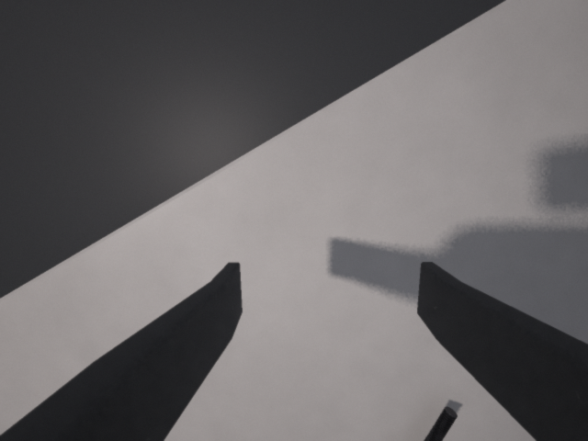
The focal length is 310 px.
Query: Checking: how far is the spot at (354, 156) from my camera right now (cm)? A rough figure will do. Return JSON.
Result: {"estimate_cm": 17}
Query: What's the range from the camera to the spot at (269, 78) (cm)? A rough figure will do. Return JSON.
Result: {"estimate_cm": 89}
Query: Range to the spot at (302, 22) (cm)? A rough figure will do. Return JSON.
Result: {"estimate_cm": 86}
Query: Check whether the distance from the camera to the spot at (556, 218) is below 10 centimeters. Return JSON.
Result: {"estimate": false}
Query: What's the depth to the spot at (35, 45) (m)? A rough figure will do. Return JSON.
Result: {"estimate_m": 0.90}
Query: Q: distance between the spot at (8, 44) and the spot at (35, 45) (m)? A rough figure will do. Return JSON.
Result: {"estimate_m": 0.08}
